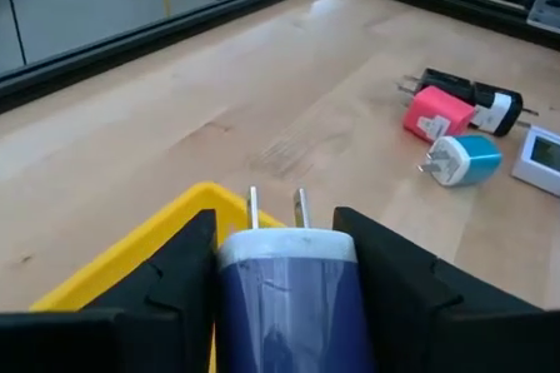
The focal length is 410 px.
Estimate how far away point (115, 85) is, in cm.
33.9
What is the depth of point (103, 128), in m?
0.293
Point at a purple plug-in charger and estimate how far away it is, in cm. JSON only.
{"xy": [286, 286], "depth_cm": 7.7}
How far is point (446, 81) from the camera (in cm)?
33.7
